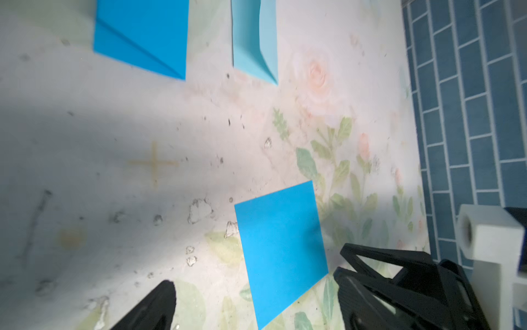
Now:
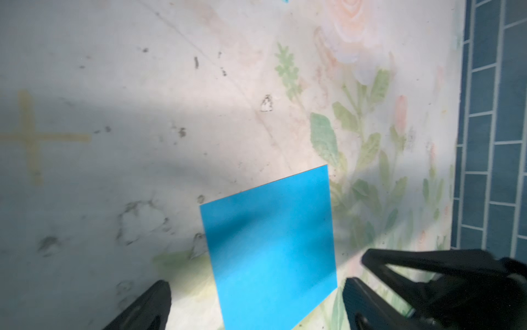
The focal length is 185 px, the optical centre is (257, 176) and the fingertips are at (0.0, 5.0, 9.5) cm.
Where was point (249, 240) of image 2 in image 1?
[262, 230]
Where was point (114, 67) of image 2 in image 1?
[191, 127]
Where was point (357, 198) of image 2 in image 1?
[335, 207]
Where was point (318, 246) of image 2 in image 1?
[310, 240]
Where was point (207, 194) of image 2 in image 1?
[234, 197]
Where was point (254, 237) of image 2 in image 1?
[265, 228]
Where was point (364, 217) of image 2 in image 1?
[343, 222]
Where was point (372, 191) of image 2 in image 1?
[347, 203]
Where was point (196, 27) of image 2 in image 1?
[229, 104]
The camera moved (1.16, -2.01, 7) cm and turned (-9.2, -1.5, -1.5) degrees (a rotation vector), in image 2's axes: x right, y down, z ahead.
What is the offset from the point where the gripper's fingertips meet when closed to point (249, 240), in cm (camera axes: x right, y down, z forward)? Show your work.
Match in image 1: (262, 230)
Lens distortion: small
With the camera's turn undone = (262, 230) rotated by (9.2, 1.5, 1.5) degrees = (266, 199)
Disparity in y = 199 - 240 = -41 px
Pixels from centre = 199 - 176 = 23 px
Depth = (focal length * move down - pixels from centre * move ahead) / disparity = (185 * (-2.01) - 23 * 7) / (-41) = (-371.85 - 161) / (-41) = -532.85 / (-41) = 13.0 cm
Right of the camera ~ -0.6 cm
Down from the camera ~ 4.2 cm
From the fingertips = (right, down, depth) - fingertips = (-0.6, 4.2, 13.0) - (0.0, 5.0, 9.5) = (-0.6, -0.8, 3.5) cm
Between the fingers? no
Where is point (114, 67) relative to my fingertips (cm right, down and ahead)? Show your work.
Match in image 1: (191, 127)
Lens distortion: small
With the camera's turn undone = (191, 127) rotated by (9.2, 1.5, 1.5) degrees = (194, 92)
Disparity in x = 194 - 114 = 80 px
Pixels from centre = 194 - 257 = -63 px
Depth = (focal length * move right - pixels from centre * move ahead) / disparity = (185 * 1.16 - (-63) * 7) / 80 = (214.6 - (-441)) / 80 = 655.6 / 80 = 8.2 cm
Right of the camera ~ -6.4 cm
Down from the camera ~ -4.5 cm
From the fingertips = (right, down, depth) - fingertips = (-6.4, -4.5, 8.2) - (0.0, 5.0, 9.5) = (-6.4, -9.5, -1.3) cm
Between the fingers? no
